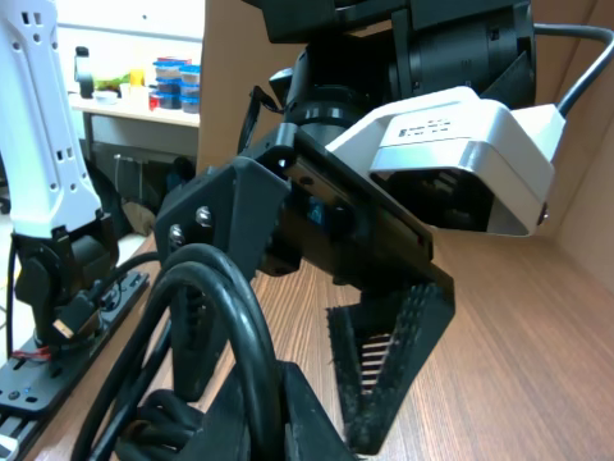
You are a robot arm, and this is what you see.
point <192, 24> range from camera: 2.22 meters
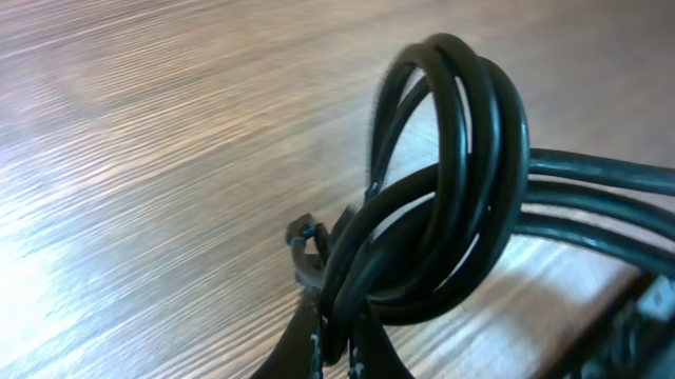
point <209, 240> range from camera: 0.25 meters
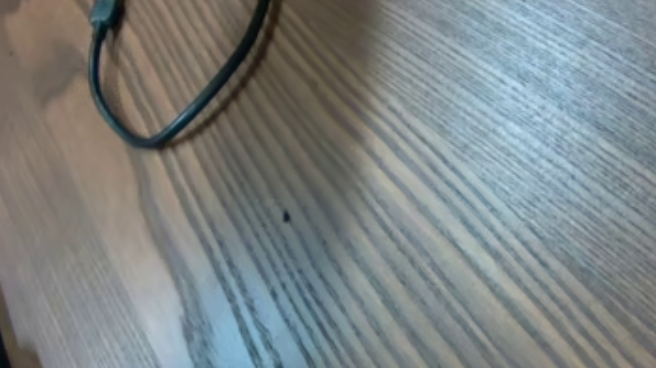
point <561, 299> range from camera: 0.18 meters
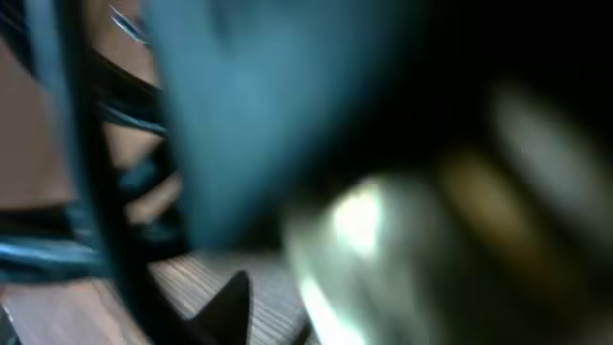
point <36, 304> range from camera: 0.57 meters
